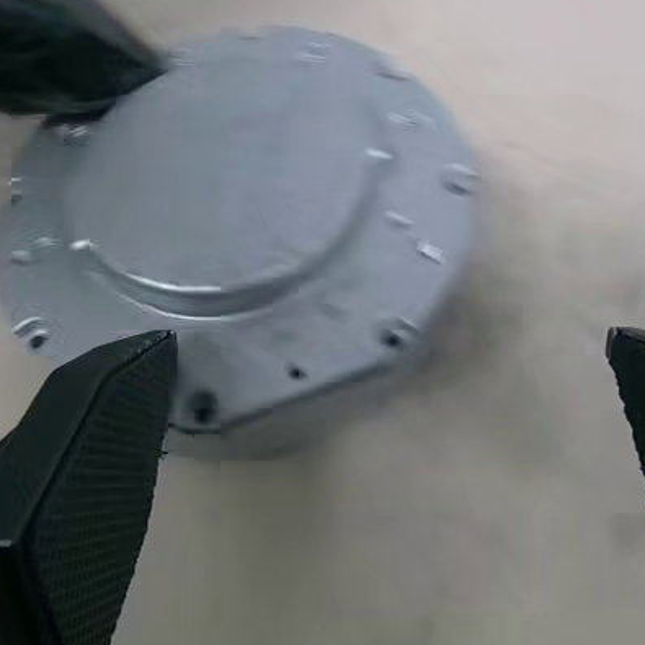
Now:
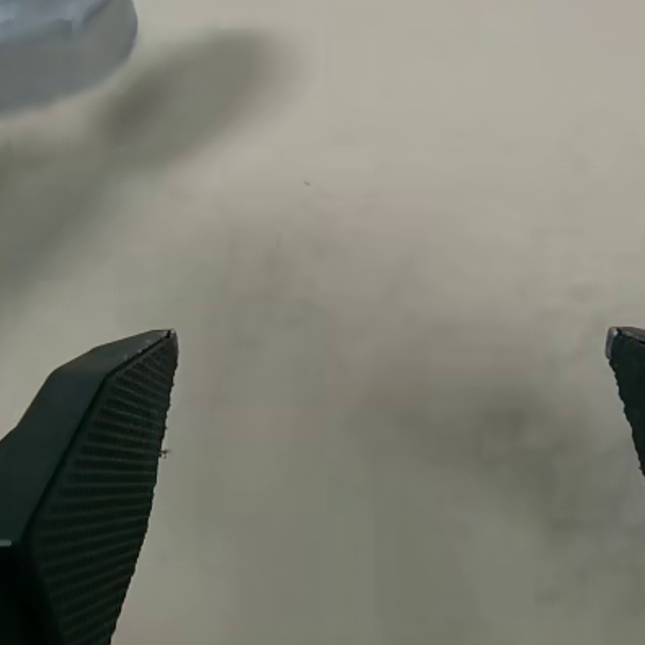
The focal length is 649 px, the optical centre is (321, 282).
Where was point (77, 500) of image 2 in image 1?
on the gripper
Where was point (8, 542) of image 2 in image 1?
on the gripper
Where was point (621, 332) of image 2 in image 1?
on the gripper
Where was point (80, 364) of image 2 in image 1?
on the gripper
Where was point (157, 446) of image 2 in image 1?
on the gripper
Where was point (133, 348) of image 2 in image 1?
on the gripper
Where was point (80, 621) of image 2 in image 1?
on the gripper
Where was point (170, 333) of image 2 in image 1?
on the gripper
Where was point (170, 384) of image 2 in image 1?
on the gripper
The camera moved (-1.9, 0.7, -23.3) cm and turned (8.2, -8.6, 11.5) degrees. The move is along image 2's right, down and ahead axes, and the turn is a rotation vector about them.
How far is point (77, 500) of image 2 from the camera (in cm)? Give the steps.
Match in image 1: it moves with the camera, so can't triangulate
Depth by eye ≈ 6.6 cm
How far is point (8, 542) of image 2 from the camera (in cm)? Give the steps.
Match in image 1: it moves with the camera, so can't triangulate
Depth by eye ≈ 5.6 cm
